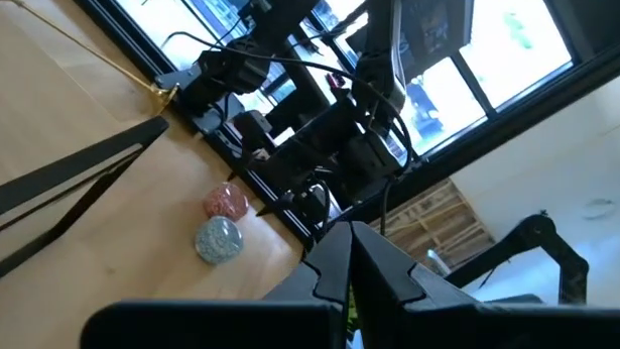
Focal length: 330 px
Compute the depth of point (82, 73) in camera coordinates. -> Roughly 46.0 centimetres.
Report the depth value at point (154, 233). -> The camera is 40.7 centimetres from point (154, 233).
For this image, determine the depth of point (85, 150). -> Close to 18.4 centimetres.
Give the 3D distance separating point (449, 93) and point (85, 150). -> The distance is about 356.8 centimetres.
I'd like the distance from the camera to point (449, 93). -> Around 329.6 centimetres.
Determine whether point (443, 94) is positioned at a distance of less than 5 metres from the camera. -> yes
